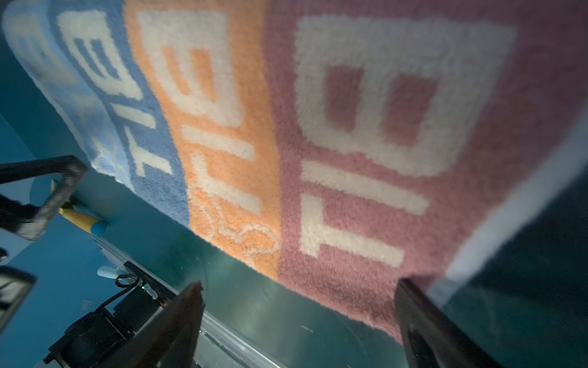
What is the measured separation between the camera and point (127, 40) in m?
0.09

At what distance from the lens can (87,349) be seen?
0.35 metres

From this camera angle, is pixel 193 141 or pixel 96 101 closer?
pixel 193 141

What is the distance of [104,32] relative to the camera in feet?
0.31

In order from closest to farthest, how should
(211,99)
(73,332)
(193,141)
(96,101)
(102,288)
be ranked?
(211,99) → (193,141) → (96,101) → (73,332) → (102,288)

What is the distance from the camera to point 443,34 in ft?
0.17

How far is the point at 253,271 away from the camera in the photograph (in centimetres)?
18.3

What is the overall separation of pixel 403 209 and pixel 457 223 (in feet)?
0.05

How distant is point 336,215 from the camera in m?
0.10

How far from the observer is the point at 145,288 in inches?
17.70

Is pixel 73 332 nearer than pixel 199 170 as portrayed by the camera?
No

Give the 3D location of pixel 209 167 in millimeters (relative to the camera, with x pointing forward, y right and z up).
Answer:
(117, -46, 9)

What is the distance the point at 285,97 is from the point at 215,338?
0.45 m

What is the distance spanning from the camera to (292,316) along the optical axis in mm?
189

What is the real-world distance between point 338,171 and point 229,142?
52 millimetres

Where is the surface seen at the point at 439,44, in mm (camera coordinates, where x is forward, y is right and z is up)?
(51, 36, 32)

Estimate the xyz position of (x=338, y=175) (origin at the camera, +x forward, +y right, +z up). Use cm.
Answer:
(8.4, 1.7, 0.3)

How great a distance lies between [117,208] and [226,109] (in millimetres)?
315

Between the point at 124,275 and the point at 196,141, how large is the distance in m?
0.51

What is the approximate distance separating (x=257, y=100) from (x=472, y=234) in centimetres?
8.7

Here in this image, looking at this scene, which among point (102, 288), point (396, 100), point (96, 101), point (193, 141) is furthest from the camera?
point (102, 288)

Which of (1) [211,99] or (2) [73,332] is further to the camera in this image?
(2) [73,332]

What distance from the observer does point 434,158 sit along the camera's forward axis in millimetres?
65
